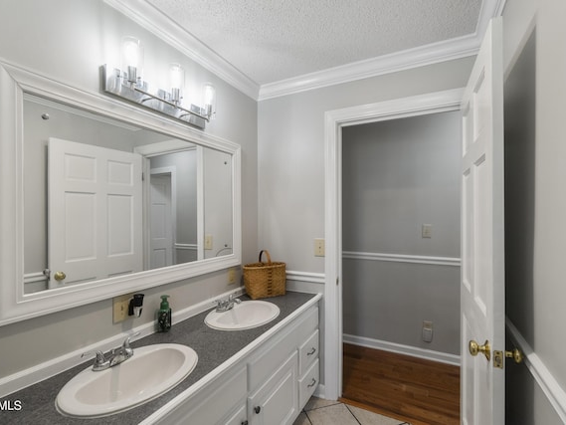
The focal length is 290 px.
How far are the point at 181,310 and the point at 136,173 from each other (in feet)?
2.56

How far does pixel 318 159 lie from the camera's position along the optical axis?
2141 mm

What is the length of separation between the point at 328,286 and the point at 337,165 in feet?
2.83

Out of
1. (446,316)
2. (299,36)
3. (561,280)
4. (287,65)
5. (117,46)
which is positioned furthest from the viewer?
(446,316)

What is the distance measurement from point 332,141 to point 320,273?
95 cm

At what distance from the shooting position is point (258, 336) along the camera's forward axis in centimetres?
141

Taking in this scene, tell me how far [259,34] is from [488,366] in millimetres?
1872

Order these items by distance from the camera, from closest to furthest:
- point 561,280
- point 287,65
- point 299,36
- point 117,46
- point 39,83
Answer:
point 561,280 < point 39,83 < point 117,46 < point 299,36 < point 287,65

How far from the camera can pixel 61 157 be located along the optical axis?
3.79 ft

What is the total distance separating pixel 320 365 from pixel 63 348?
1616mm

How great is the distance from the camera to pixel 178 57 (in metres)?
1.68

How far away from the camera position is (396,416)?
1.93 m

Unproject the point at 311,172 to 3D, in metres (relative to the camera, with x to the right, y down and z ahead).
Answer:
(0.21, -0.29, 2.16)

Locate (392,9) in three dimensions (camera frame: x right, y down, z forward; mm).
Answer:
(551, -1022, 1468)

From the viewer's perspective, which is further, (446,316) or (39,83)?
(446,316)

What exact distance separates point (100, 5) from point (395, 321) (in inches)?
121

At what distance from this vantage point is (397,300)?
2.78m

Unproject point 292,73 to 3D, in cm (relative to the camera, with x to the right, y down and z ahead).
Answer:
(7, -101, 212)

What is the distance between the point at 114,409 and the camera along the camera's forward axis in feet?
2.91

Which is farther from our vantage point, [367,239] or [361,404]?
[367,239]

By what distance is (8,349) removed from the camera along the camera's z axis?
1.00 metres

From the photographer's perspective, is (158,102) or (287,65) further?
(287,65)

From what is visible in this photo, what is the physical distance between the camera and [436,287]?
2598 millimetres
